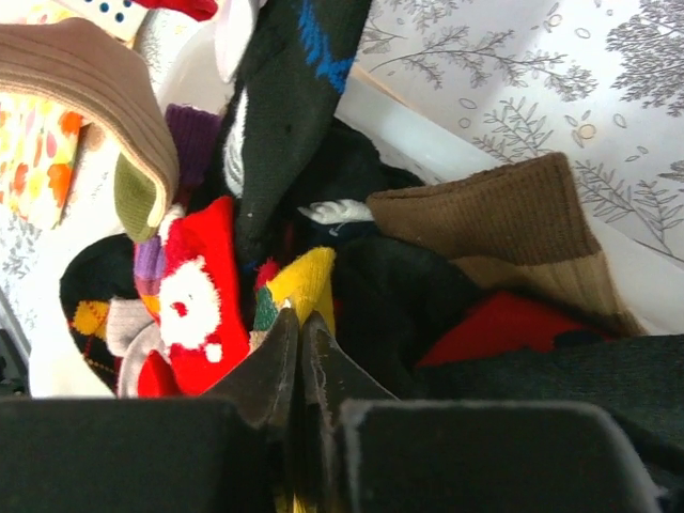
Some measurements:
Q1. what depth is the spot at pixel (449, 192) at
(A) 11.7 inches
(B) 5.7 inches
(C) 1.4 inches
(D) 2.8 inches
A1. (B) 5.7 inches

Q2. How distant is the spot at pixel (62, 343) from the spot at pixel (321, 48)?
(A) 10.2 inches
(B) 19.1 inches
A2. (A) 10.2 inches

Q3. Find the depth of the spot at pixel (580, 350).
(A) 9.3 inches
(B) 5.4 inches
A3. (B) 5.4 inches

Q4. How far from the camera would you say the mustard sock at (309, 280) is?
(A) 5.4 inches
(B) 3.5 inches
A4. (A) 5.4 inches

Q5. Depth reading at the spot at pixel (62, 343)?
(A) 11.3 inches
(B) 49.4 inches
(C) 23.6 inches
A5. (A) 11.3 inches

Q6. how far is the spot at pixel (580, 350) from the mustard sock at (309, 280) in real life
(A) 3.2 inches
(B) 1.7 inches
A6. (A) 3.2 inches

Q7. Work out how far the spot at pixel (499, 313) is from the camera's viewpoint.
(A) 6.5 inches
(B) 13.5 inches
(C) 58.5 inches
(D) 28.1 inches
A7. (A) 6.5 inches

